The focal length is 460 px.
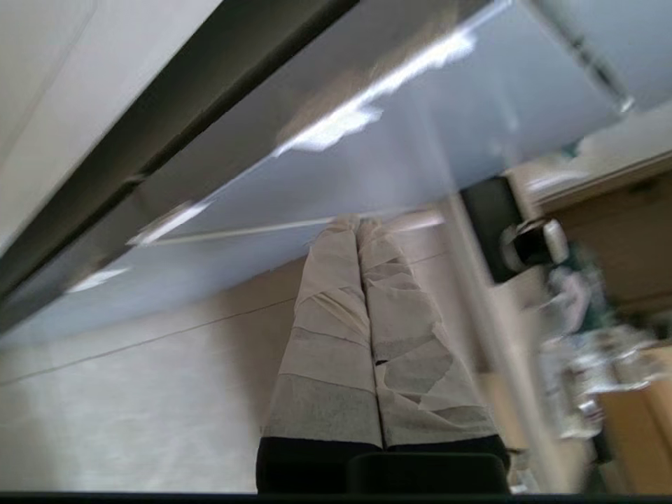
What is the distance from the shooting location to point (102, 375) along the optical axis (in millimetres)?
1105

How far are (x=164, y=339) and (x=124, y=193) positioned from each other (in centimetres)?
91.3

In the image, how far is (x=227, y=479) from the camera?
125.8 centimetres

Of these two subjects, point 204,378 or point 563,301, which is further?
point 204,378

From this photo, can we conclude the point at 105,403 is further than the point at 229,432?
No

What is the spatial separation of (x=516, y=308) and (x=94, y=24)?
3.020 feet

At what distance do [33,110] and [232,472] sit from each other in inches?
47.64

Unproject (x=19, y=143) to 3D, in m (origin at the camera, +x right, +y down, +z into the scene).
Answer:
(-0.252, -0.086, 0.348)

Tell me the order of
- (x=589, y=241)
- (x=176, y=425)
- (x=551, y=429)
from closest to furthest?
(x=551, y=429)
(x=176, y=425)
(x=589, y=241)

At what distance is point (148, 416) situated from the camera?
3.789 feet

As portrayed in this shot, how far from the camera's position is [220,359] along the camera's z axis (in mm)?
1362

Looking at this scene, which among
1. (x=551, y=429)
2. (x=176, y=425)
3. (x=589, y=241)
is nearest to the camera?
(x=551, y=429)

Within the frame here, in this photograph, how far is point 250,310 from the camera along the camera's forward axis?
4.935 ft

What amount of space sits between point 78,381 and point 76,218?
2.475ft

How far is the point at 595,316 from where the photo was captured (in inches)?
43.20

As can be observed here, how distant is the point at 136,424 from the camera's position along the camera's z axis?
44.26 inches

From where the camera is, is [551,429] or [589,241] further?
[589,241]

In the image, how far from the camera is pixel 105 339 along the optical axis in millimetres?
1135

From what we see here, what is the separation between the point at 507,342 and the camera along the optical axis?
90.0 cm

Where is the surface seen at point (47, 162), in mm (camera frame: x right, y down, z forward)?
(-258, -80, 392)

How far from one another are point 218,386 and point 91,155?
104.0cm

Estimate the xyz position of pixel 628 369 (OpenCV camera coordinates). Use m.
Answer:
(0.651, 0.263, 1.037)

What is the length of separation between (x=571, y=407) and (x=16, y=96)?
99.8cm
